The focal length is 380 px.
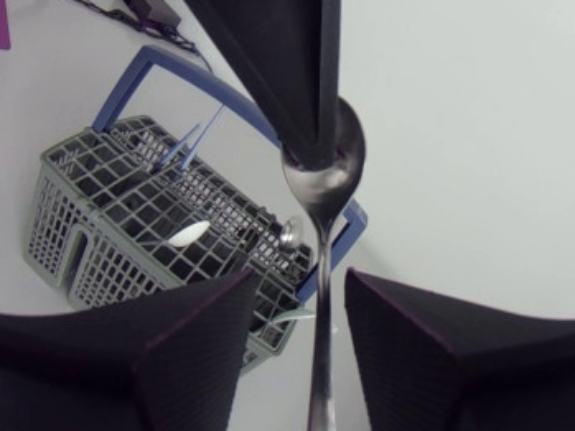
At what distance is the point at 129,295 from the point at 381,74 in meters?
0.645

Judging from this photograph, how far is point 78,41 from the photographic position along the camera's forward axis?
0.591 metres

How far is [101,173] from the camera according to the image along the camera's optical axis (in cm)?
25.5

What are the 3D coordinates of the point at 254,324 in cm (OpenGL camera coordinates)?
(-2.3, -7.7, -25.4)

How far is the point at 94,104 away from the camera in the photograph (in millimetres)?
506

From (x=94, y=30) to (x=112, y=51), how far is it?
92mm

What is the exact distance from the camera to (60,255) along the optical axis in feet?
0.848

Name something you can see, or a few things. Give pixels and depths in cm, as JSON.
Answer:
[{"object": "cutlery basket", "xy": [65, 234], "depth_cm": 24.8}]

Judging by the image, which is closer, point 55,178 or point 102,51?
point 55,178

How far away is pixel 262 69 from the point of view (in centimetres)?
9.2

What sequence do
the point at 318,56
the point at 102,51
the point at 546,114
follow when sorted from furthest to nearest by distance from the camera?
1. the point at 102,51
2. the point at 546,114
3. the point at 318,56

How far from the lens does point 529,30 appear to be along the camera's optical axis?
0.528 metres

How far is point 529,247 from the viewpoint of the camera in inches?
22.96

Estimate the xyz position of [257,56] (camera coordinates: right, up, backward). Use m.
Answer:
(-0.008, 0.041, -0.090)

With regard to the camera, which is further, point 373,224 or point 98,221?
point 373,224

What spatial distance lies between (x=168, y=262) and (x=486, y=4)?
712 millimetres

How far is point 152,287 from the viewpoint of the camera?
24.5cm

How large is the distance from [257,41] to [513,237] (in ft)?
2.193
